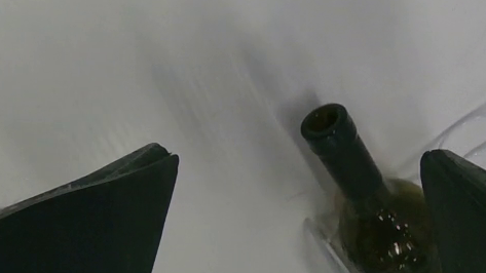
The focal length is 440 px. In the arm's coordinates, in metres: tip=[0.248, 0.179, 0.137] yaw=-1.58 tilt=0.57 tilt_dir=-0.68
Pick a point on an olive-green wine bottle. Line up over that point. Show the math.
Olive-green wine bottle: pixel (385, 225)
Where the gripper would land: (221, 41)
Error right in the image ≈ 0.086 m
Error up in the image ≈ -0.114 m
Image right, in the arm's axes = (cos(yaw), sin(yaw)) = (cos(-1.58), sin(-1.58)) = (-0.009, -1.000)
Image up, in the arm's axes = (-sin(yaw), cos(yaw)) = (1.000, -0.009)
Move = error right · image right + error up · image up = 0.086 · (-0.009, -1.000) + (-0.114) · (1.000, -0.009) = (-0.115, -0.085) m
Goal = tip + move = (0.248, 0.179) + (-0.115, -0.085) = (0.133, 0.094) m
Length of the move = √((-0.115)² + (-0.085)²) = 0.143 m
Lined up already (within 0.02 m)? 0.143 ≥ 0.02, so no
